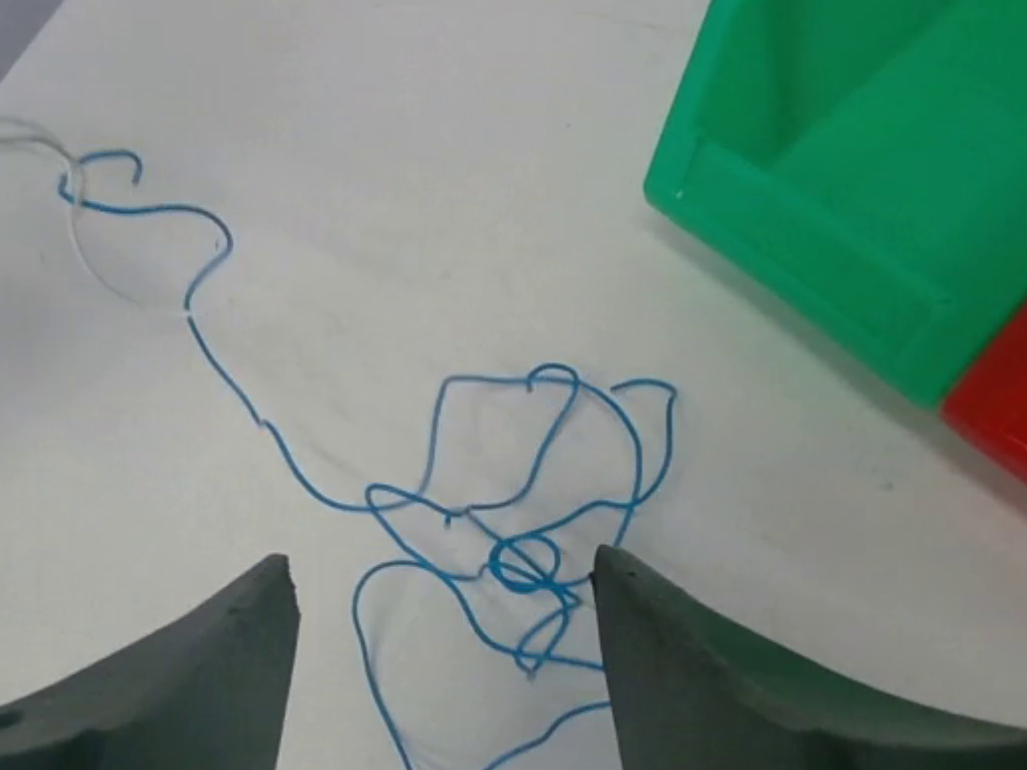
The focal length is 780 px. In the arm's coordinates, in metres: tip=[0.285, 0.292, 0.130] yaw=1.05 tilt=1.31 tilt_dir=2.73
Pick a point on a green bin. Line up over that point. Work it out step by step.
Green bin: at (874, 146)
Where the gripper would land: (591, 667)
Gap right in the picture: about 0.114 m
Gap up in the picture: about 0.168 m
Picture right, in the arm's axes = (cos(yaw), sin(yaw)) = (cos(1.05), sin(1.05)) = (0.498, 0.867)
Picture up, in the arm's axes = (-sin(yaw), cos(yaw)) = (-0.867, 0.498)
Move = gap right * picture right + gap up * picture up = 0.114 * (0.498, 0.867) + 0.168 * (-0.867, 0.498) = (-0.089, 0.183) m
Target = tip + move = (0.285, 0.292) + (-0.089, 0.183) = (0.196, 0.475) m
Length of the move = sqrt((-0.089)^2 + 0.183^2) = 0.203 m
Already lined up (within 0.02 m)? 0.203 >= 0.02, so no
